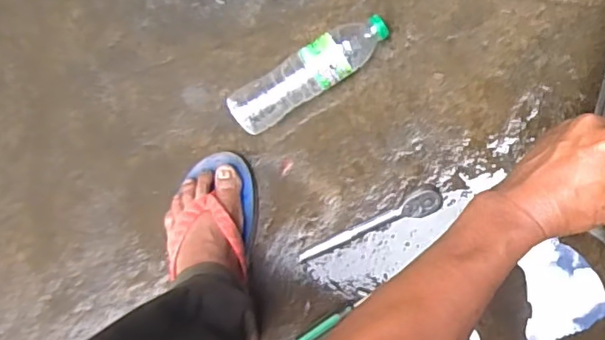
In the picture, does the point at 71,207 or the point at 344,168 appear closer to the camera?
the point at 344,168

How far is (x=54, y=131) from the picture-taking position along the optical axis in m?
0.843

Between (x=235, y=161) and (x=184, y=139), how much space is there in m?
0.084

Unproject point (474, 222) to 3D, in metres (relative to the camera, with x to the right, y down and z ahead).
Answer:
(0.120, 0.037, 0.372)

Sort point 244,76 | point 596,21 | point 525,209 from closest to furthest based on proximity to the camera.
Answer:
point 525,209 → point 596,21 → point 244,76

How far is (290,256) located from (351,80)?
0.242 meters

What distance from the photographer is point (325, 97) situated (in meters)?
0.750

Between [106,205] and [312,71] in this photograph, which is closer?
[312,71]

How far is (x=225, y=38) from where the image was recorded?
791 millimetres

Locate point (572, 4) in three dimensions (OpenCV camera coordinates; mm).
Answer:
(345, -216, 658)

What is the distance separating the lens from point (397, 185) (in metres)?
0.693

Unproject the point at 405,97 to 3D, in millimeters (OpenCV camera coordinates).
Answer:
(134, -94, 709)

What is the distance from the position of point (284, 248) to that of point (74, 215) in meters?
0.283

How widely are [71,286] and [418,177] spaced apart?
0.463 meters

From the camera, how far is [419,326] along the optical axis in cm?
32.0

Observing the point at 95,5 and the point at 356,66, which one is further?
the point at 95,5

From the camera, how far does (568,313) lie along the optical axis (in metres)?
1.249

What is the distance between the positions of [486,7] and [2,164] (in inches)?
26.85

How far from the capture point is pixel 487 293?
0.341 metres

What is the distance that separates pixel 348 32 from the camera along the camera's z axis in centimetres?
72.0

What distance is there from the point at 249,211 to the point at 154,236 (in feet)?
0.435

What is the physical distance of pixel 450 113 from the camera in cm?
68.5

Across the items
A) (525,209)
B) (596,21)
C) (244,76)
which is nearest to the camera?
(525,209)
